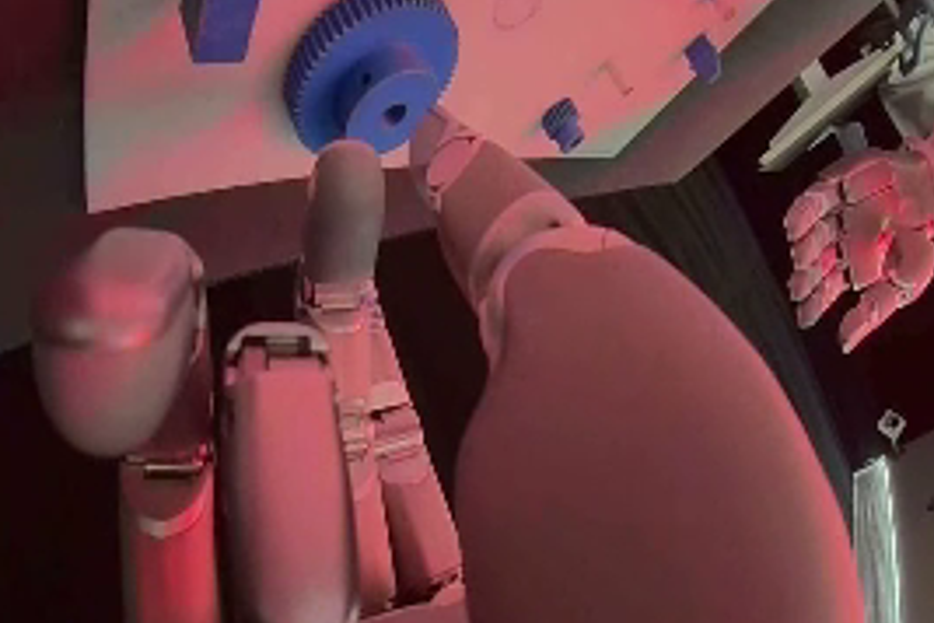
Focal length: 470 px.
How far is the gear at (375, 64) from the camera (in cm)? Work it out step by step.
Actual span ≈ 5.8 cm
Endpoints: (301, 139), (440, 0)
Span in pixels = √((440 − 301)² + (139 − 0)²) = 197 px
Depth = focal length × actual span / span in pixels = 470 × 5.8 / 197 = 13.8 cm
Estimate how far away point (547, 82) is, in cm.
24.2
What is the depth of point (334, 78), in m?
0.137
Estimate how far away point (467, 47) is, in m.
0.183
